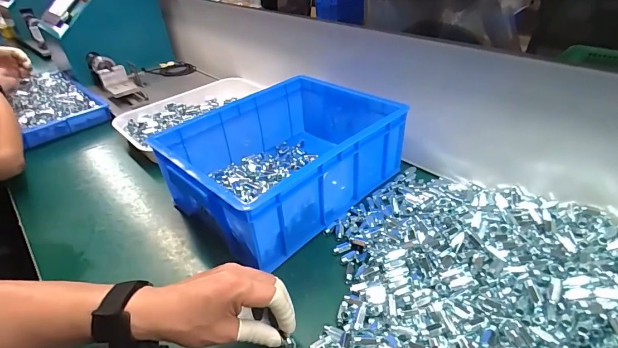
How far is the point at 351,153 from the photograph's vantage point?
1.666 feet

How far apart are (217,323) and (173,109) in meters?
0.676

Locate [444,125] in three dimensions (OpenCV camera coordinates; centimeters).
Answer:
(22.5, -8.1, 58.6)

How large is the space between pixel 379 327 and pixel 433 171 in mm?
321

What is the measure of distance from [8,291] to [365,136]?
0.444m

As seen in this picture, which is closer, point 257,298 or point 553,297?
point 257,298

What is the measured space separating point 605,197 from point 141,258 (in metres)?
0.640

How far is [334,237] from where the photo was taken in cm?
51.6

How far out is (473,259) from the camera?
419mm

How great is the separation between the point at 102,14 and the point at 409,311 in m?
1.207

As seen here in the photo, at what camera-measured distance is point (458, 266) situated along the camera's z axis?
0.419 m

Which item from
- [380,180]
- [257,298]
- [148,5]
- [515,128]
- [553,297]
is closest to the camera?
[257,298]

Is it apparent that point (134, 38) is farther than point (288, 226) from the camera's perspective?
Yes

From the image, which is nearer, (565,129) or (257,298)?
(257,298)

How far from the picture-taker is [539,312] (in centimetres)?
36.6

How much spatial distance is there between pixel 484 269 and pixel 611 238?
0.156 metres

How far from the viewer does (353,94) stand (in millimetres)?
638

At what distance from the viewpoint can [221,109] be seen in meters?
0.609

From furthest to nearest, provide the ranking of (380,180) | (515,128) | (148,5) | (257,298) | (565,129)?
(148,5) > (380,180) > (515,128) > (565,129) > (257,298)

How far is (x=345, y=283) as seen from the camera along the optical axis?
1.472 feet

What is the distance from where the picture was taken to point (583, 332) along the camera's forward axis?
35.3 cm

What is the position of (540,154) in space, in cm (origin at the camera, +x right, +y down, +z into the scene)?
(31.7, -2.6, 48.3)

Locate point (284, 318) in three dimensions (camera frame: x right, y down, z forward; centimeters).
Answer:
(-2.4, 14.2, 34.9)
